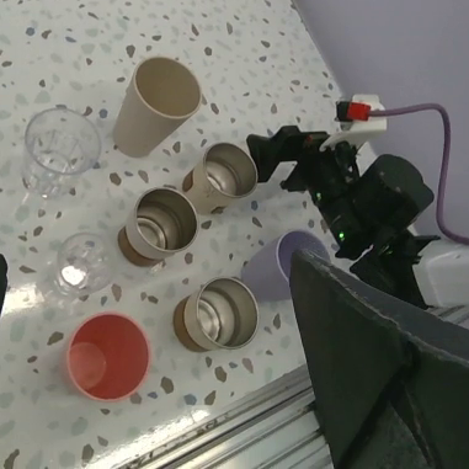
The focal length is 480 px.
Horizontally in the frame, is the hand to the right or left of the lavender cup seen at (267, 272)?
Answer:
left
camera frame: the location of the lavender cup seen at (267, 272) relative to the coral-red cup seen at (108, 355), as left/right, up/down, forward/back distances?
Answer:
right: 18.1 cm; up: 7.7 cm; forward: 5.8 cm
